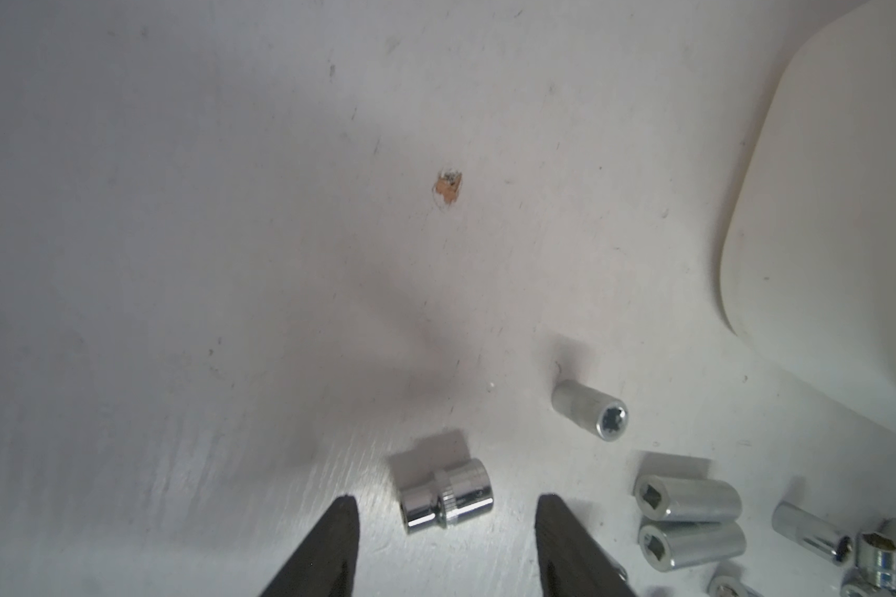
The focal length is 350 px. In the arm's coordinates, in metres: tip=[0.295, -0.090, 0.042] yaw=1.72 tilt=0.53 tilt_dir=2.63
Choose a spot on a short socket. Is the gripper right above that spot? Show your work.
Short socket: pixel (671, 499)
Spot straight below the gripper: (393, 448)
Error right in the picture ~ 0.114 m
Error up in the picture ~ -0.031 m
Picture right, in the arm's axes = (cos(yaw), sin(yaw)) = (cos(1.72), sin(1.72)) = (-0.149, 0.989)
Picture up, in the arm's axes = (-sin(yaw), cos(yaw)) = (-0.989, -0.149)
Move = error right * picture right + error up * picture up = 0.114 * (-0.149, 0.989) + (-0.031) * (-0.989, -0.149) = (0.014, 0.117) m
Target = tip + move = (0.295, -0.090) + (0.014, 0.117) = (0.309, 0.027) m
Length of the move = sqrt(0.014**2 + 0.117**2) = 0.118 m
Lined up (within 0.02 m)? 0.118 >= 0.02, so no
